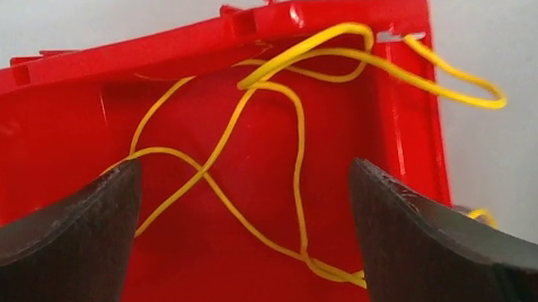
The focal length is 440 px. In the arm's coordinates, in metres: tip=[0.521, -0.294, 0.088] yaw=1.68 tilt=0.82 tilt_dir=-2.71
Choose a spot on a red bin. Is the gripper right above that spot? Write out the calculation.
Red bin: at (167, 44)
Where the gripper would land: (289, 136)
Gap right in the image: about -0.023 m
Gap up in the image: about 0.041 m
Image right, in the arm's axes = (cos(yaw), sin(yaw)) = (cos(1.68), sin(1.68)) = (-0.109, 0.994)
Image up, in the arm's axes = (-sin(yaw), cos(yaw)) = (-0.994, -0.109)
Move = gap right * image right + gap up * image up = -0.023 * (-0.109, 0.994) + 0.041 * (-0.994, -0.109) = (-0.038, -0.027) m
Target = tip + move = (0.521, -0.294) + (-0.038, -0.027) = (0.483, -0.321) m
Distance to move = sqrt((-0.038)^2 + (-0.027)^2) = 0.047 m
Lined up (within 0.02 m)? 0.047 >= 0.02, so no
